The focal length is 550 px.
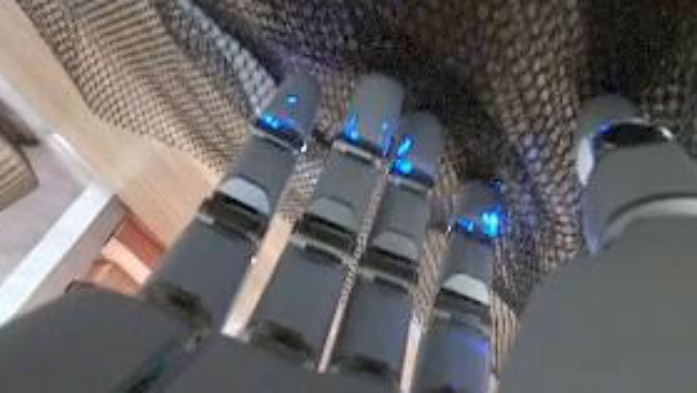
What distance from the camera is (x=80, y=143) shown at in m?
0.341

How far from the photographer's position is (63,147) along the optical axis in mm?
363

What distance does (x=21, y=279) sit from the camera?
1.328 ft

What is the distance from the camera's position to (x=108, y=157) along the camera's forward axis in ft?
1.104
